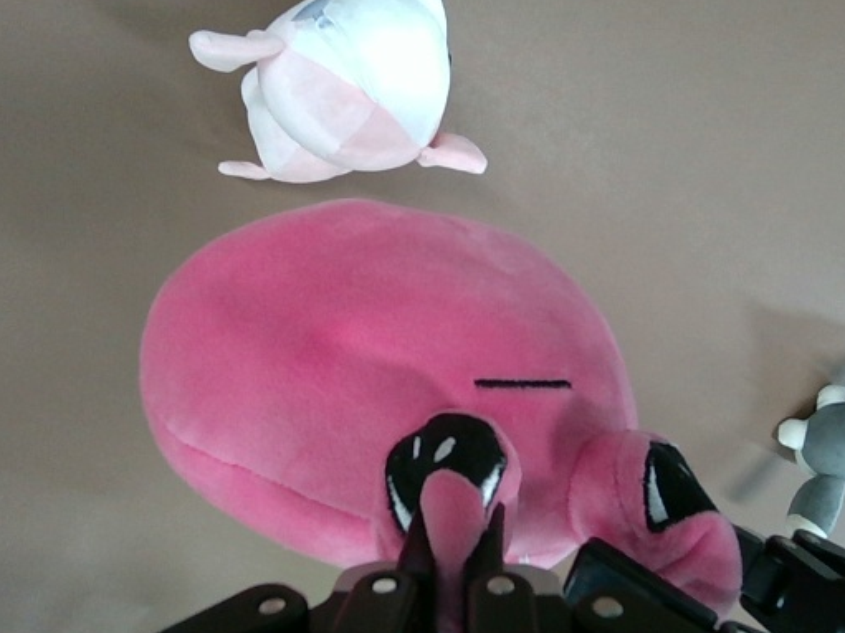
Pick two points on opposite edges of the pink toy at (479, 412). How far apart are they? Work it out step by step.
Real size ≈ 16.6 cm
Edge pixels: (143, 348), (676, 450)
Apparent size = √((676 − 143)² + (450 − 348)²) = 543 px
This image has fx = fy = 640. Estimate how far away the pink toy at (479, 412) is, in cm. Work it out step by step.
Distance = focal length × real size ÷ apparent size = 640 × 16.6 ÷ 543 = 19.6 cm
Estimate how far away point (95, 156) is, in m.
0.43
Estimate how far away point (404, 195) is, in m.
0.52
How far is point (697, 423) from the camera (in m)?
0.78
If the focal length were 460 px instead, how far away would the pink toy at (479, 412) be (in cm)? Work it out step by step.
Distance = focal length × real size ÷ apparent size = 460 × 16.6 ÷ 543 = 14.1 cm
